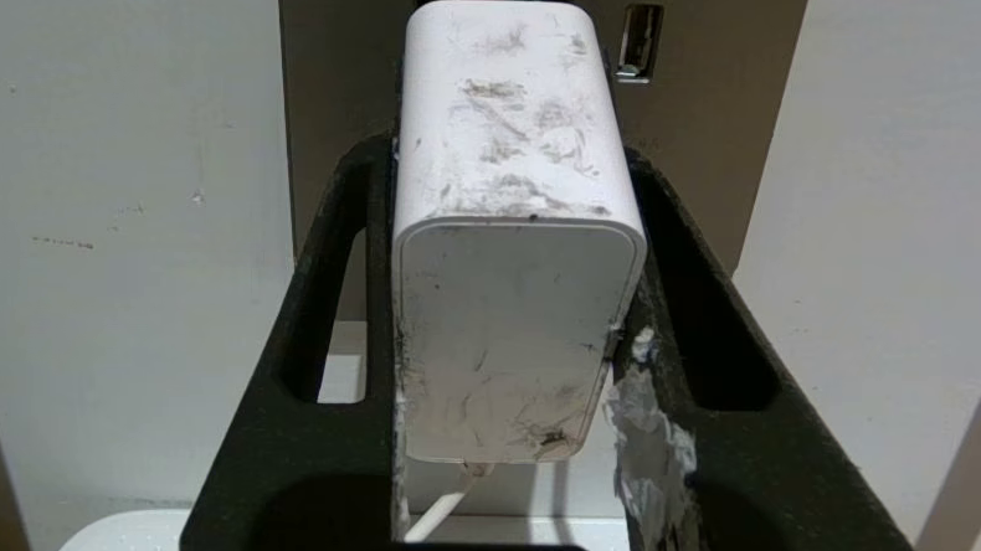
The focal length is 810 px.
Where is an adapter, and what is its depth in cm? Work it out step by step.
Pixel: (515, 237)
Endpoints: (391, 248), (646, 248)
Span in pixels = 646 - 391 = 255 px
True span ≈ 3.0 cm
Distance from the camera = focal length × true span / span in pixels = 810 × 3.0 / 255 = 9.5 cm
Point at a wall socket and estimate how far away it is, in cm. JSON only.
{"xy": [722, 52], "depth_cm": 14.1}
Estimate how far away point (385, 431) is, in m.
0.08
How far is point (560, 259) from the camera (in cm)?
9.5
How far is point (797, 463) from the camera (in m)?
0.08
